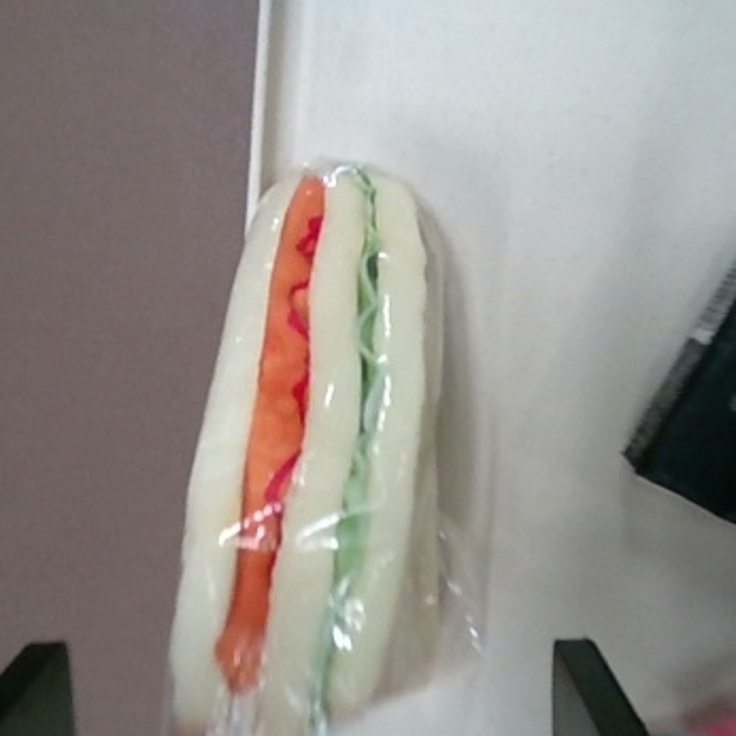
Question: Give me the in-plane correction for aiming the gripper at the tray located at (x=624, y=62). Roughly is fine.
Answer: right by 8 cm and up by 13 cm

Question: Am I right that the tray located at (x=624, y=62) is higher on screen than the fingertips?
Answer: yes

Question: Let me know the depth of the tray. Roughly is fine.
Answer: 23 cm

